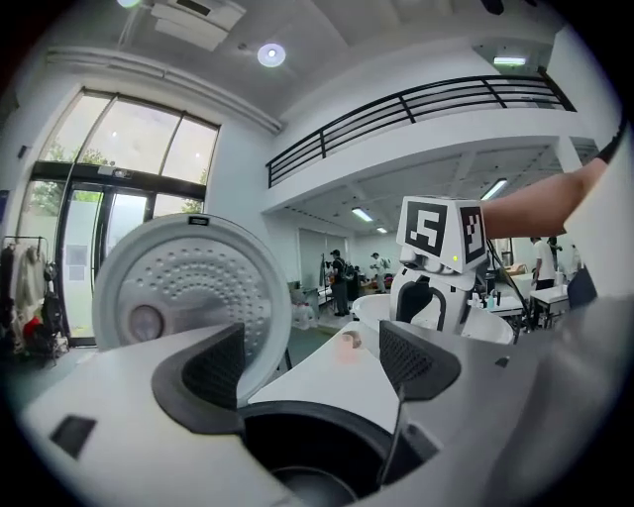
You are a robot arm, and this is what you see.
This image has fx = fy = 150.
range to point (342, 223) ... 22.2 ft.
lens-to-point (384, 213) distance ... 17.7 ft.
camera-to-point (369, 227) distance ... 23.9 ft.
camera range to point (223, 130) ... 9.6 ft.
point (237, 131) depth value ... 10.6 ft.
